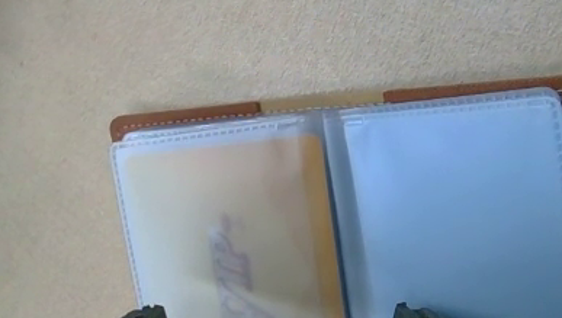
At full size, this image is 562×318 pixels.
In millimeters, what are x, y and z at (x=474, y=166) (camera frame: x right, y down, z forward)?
(41, 2, 132)

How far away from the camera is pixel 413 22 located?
0.496 ft

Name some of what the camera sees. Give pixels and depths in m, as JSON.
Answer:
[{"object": "brown card holder", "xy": [477, 215], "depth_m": 0.134}, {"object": "orange-yellow card", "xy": [244, 273], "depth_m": 0.165}]

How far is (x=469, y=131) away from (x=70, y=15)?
0.15m

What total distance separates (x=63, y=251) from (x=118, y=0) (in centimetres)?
10.5

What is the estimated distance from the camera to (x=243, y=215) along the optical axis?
0.535ft

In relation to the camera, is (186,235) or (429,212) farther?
(186,235)

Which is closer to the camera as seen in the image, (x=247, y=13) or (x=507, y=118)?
(x=507, y=118)

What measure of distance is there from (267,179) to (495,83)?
0.193 ft

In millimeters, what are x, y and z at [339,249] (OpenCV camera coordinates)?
(15, 23, 158)

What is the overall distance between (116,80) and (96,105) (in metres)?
0.01

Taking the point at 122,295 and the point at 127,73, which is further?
the point at 122,295

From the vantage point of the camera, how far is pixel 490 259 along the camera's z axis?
0.13 m

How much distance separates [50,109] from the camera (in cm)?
24.0

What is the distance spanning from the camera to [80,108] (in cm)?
22.9

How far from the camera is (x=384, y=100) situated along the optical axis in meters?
0.16

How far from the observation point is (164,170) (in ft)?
0.55

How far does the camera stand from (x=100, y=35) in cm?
21.6
